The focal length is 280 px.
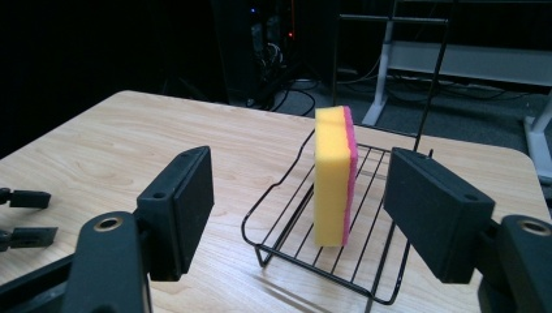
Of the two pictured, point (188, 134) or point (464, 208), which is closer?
point (464, 208)

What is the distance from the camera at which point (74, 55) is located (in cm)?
110.7

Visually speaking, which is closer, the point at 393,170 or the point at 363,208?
the point at 393,170

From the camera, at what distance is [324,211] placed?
0.232 meters

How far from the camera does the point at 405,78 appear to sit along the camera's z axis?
189.4 centimetres

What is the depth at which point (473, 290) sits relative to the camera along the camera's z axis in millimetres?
252

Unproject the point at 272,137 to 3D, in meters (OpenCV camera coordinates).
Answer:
(-0.005, -0.031, 0.470)

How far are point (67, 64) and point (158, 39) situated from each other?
0.491 metres

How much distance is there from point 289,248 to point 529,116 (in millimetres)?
1777

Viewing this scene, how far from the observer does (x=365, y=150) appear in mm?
415

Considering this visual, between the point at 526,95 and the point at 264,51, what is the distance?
1558 millimetres

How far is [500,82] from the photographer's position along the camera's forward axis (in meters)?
1.614

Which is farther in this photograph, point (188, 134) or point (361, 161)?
point (188, 134)

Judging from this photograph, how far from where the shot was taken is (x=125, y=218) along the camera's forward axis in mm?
65

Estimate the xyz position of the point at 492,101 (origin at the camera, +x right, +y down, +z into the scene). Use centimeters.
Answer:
(125.2, -31.8, 161.8)

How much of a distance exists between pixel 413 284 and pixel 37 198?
0.479 metres

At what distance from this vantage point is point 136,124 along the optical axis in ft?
1.835

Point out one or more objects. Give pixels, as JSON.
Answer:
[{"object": "black wire rack", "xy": [296, 245]}]
